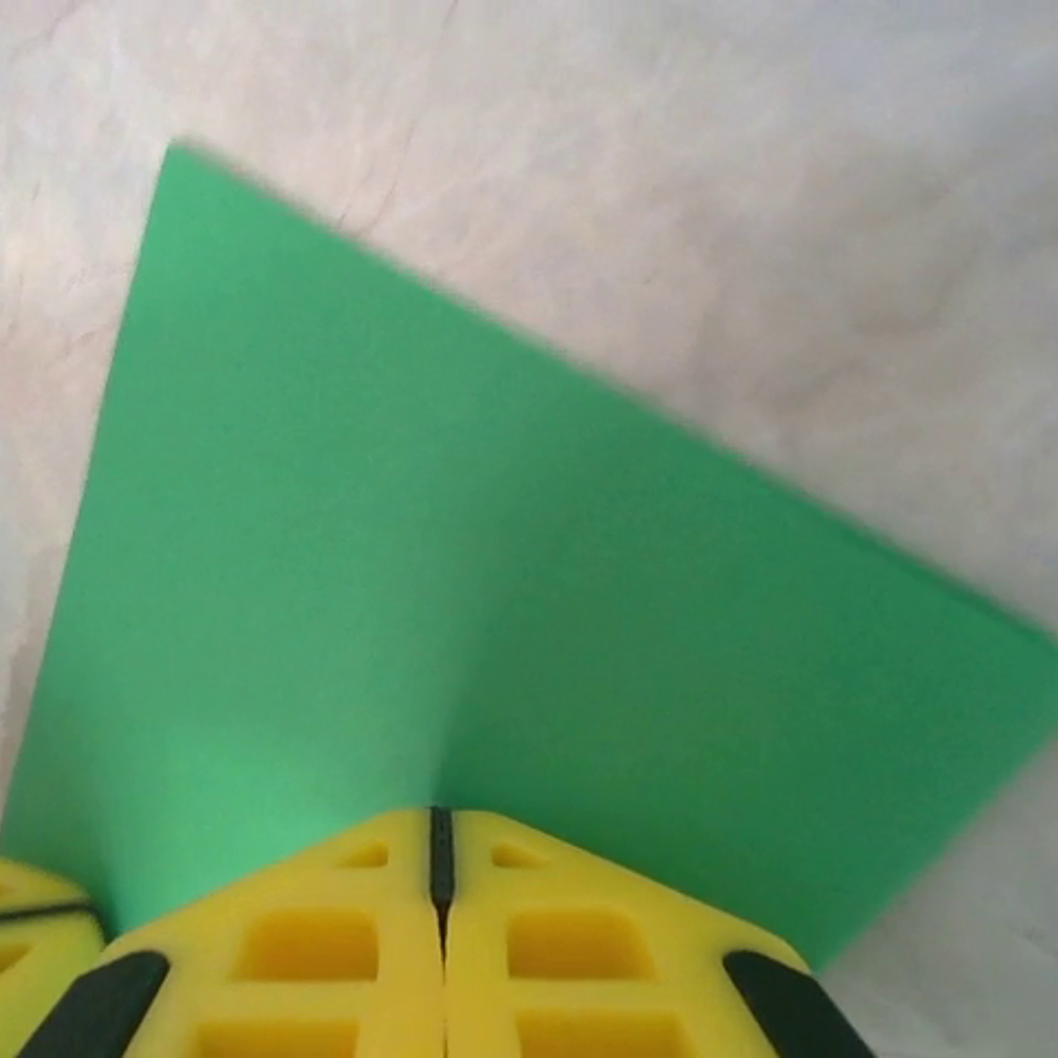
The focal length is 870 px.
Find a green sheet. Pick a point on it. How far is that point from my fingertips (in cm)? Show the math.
Where the fingertips would meet: at (444, 858), depth ≈ 9.3 cm
Green sheet: at (393, 563), depth ≈ 8.9 cm
Forward = object depth − fingertip depth = 8.9 − 9.3 = -0.4 cm
Right of the fingertips ≈ -0.5 cm
Down from the fingertips ≈ -3.2 cm
Distance = √(forward² + right² + down²) = √((-0.4)² + (-0.5)² + (-3.2)²) = 3.3 cm
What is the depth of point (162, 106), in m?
0.089
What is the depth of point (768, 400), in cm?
6.9
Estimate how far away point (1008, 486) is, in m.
0.063
